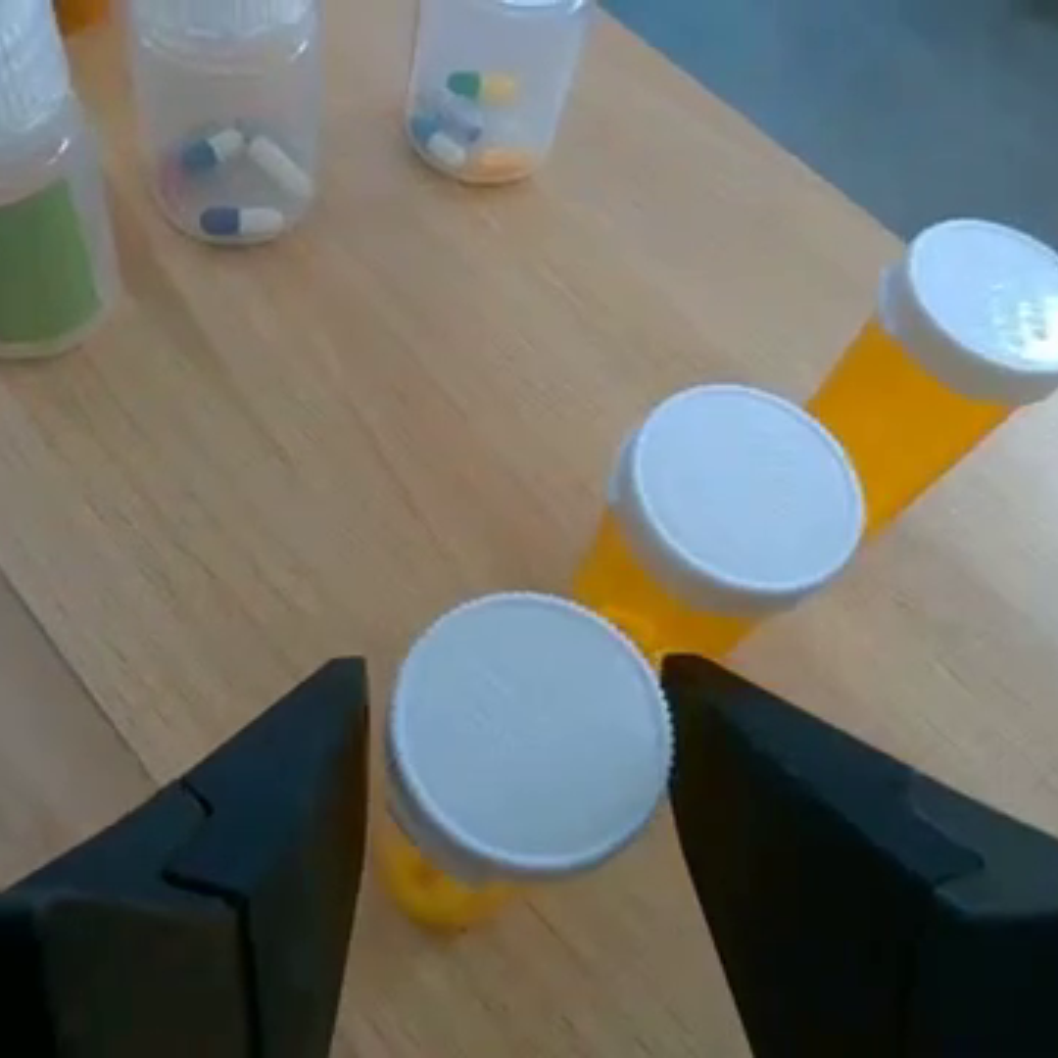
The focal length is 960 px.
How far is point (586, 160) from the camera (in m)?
0.215
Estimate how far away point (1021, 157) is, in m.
1.883
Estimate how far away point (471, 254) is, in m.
0.197
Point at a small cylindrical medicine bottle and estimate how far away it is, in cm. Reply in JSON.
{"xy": [227, 54], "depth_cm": 15.8}
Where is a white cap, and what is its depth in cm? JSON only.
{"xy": [527, 721], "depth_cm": 8.6}
